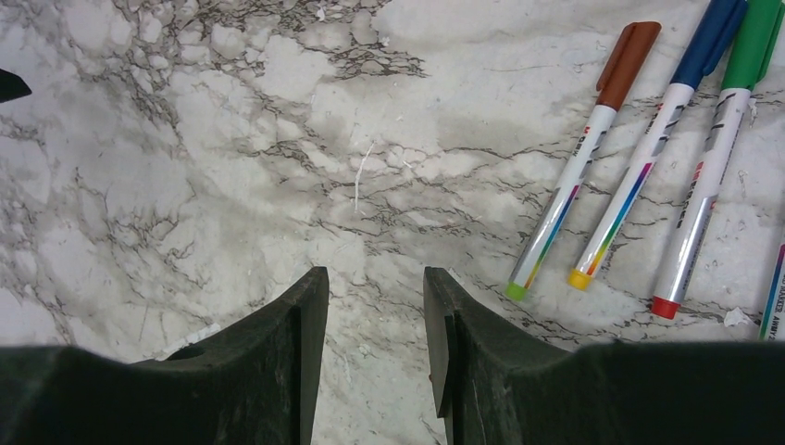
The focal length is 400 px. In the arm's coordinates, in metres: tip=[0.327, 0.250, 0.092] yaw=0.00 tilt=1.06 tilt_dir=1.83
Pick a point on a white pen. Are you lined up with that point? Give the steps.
White pen: pixel (717, 22)
Going straight down, the gripper lands at: (441, 275)
Offset right in the picture ~ 0.130 m
Offset up in the picture ~ 0.104 m
Picture right, in the arm's axes = (cos(yaw), sin(yaw)) = (cos(0.00), sin(0.00)) = (1.000, 0.000)
Picture up, in the arm's axes = (-sin(yaw), cos(yaw)) = (0.000, 1.000)
Move = offset right * picture right + offset up * picture up = 0.130 * (1.000, 0.000) + 0.104 * (0.000, 1.000) = (0.130, 0.104) m
New position = tip + move = (0.327, 0.250) + (0.130, 0.104) = (0.457, 0.354) m
Distance to move = sqrt(0.130**2 + 0.104**2) = 0.166 m
Lined up (within 0.02 m)? 0.166 >= 0.02, so no
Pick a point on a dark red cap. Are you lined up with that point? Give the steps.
Dark red cap: pixel (663, 308)
Going straight down, the gripper lands at: (441, 275)
Offset right in the picture ~ 0.101 m
Offset up in the picture ~ -0.015 m
Picture right, in the arm's axes = (cos(yaw), sin(yaw)) = (cos(0.00), sin(0.00)) = (1.000, 0.000)
Picture up, in the arm's axes = (-sin(yaw), cos(yaw)) = (0.000, 1.000)
Move = offset right * picture right + offset up * picture up = 0.101 * (1.000, 0.000) + (-0.015) * (0.000, 1.000) = (0.101, -0.015) m
New position = tip + move = (0.327, 0.250) + (0.101, -0.015) = (0.428, 0.235) m
Distance to move = sqrt(0.101**2 + (-0.015)**2) = 0.102 m
Lined up (within 0.02 m)? 0.102 >= 0.02, so no
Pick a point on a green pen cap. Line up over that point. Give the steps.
Green pen cap: pixel (759, 31)
Going straight down, the gripper lands at: (441, 275)
Offset right in the picture ~ 0.142 m
Offset up in the picture ~ 0.096 m
Picture right, in the arm's axes = (cos(yaw), sin(yaw)) = (cos(0.00), sin(0.00)) = (1.000, 0.000)
Picture up, in the arm's axes = (-sin(yaw), cos(yaw)) = (0.000, 1.000)
Move = offset right * picture right + offset up * picture up = 0.142 * (1.000, 0.000) + 0.096 * (0.000, 1.000) = (0.142, 0.096) m
New position = tip + move = (0.327, 0.250) + (0.142, 0.096) = (0.469, 0.346) m
Distance to move = sqrt(0.142**2 + 0.096**2) = 0.171 m
Lined up before the move (within 0.02 m)? 0.171 >= 0.02, so no
